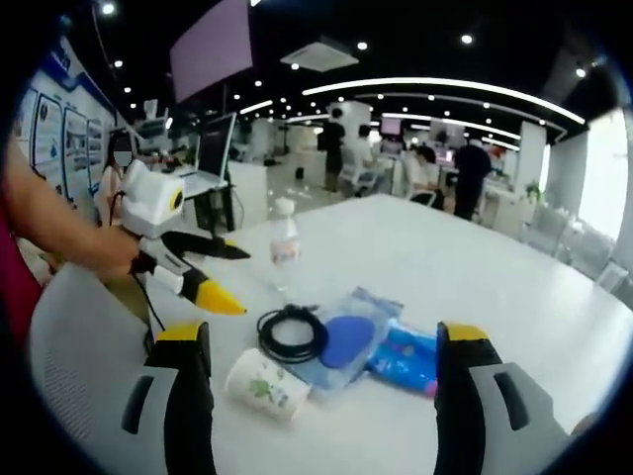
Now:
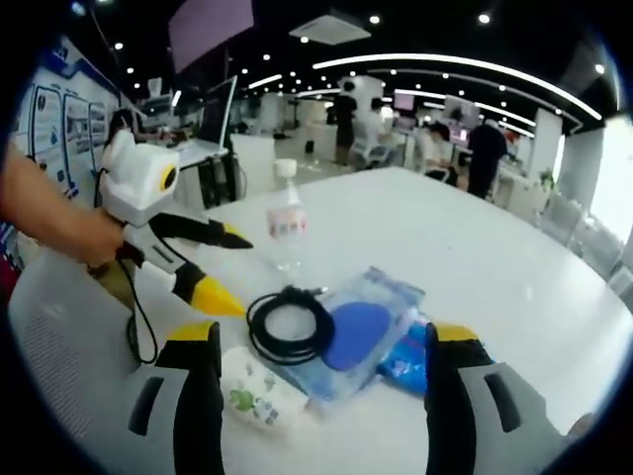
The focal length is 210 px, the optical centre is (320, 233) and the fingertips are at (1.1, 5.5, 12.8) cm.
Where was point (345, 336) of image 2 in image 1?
[337, 342]
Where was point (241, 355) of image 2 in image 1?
[257, 354]
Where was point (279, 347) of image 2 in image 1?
[283, 350]
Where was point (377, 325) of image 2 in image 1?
[363, 333]
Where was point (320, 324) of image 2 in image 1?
[317, 333]
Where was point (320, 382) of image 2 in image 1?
[318, 377]
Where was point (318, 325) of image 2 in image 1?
[315, 333]
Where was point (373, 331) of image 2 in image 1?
[360, 337]
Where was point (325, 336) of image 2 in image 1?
[321, 342]
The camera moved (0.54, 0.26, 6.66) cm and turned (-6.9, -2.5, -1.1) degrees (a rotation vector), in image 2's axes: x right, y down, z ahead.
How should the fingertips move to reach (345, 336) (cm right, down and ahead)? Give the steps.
Match in image 1: (337, 342)
Lens distortion: too large to triangulate
Estimated depth ≈ 23.2 cm
Right of the camera ≈ 3.1 cm
Down from the camera ≈ 12.6 cm
Offset = (right, down, depth) - fingertips = (3.1, 12.6, 23.2) - (1.1, 5.5, 12.8) = (2.0, 7.1, 10.4) cm
Between the fingers? no
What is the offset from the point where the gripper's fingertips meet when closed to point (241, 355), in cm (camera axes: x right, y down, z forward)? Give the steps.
Match in image 1: (257, 354)
Lens distortion: noticeable, but triangulation still works here
With the camera's turn undone = (257, 354) rotated by (6.9, 2.5, 1.1) degrees = (268, 320)
Disparity in y = 320 - 355 = -35 px
Pixels from centre = 320 - 233 = 87 px
Depth = (focal length · move down - pixels from centre · move ahead) / disparity = (210 · 0.26 - 87 · 6.66) / (-35) = (54.6 - 579.42) / (-35) = -524.82 / (-35) = 15.0 cm
Right of the camera ≈ -6.8 cm
Down from the camera ≈ 10.6 cm
Offset = (right, down, depth) - fingertips = (-6.8, 10.6, 15.0) - (1.1, 5.5, 12.8) = (-7.9, 5.1, 2.2) cm
Between the fingers? no
